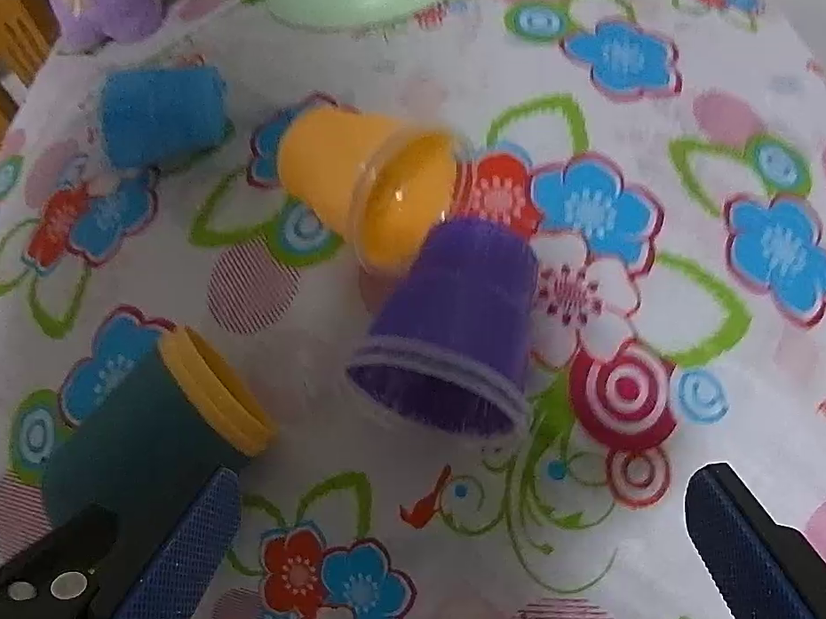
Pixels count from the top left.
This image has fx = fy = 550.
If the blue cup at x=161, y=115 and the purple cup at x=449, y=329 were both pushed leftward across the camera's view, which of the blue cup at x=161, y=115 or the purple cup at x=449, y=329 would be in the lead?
the blue cup
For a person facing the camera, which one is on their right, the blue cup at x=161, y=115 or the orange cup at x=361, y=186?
the blue cup
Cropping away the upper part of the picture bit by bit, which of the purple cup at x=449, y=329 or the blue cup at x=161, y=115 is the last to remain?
the purple cup
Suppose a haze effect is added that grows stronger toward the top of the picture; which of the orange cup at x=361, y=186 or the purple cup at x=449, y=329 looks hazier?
the orange cup
